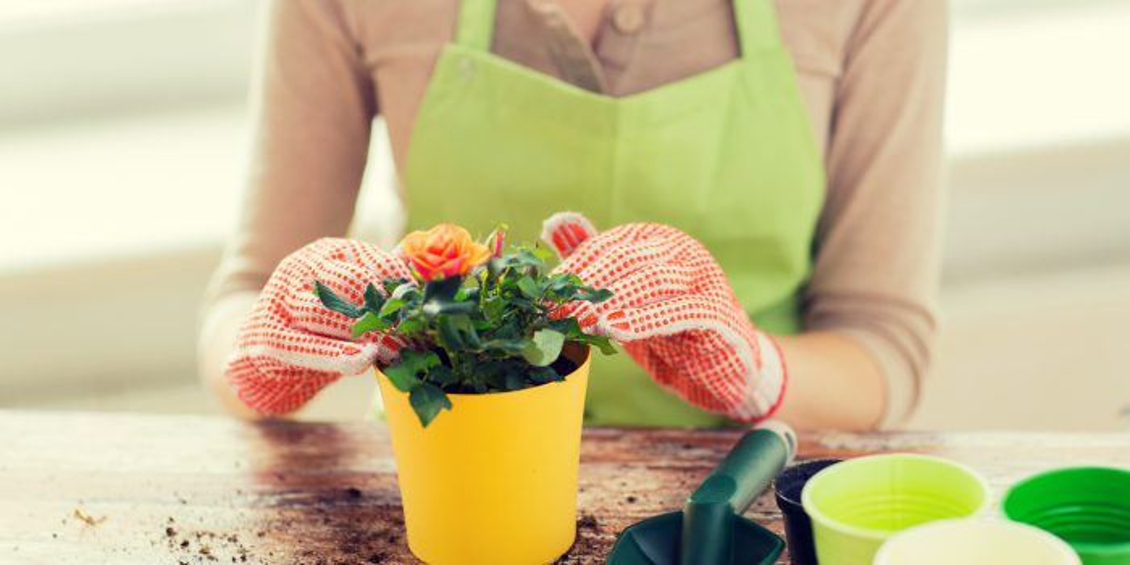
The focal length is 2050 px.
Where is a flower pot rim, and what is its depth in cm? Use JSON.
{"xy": [565, 351], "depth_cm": 112.6}
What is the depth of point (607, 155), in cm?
144.9
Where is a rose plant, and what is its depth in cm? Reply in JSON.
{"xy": [470, 318], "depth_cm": 104.1}
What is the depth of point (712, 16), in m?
1.480
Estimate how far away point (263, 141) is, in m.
1.515
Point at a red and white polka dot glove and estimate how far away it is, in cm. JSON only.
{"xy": [672, 315], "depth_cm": 115.7}
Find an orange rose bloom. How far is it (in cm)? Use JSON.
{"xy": [443, 252], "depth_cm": 103.2}
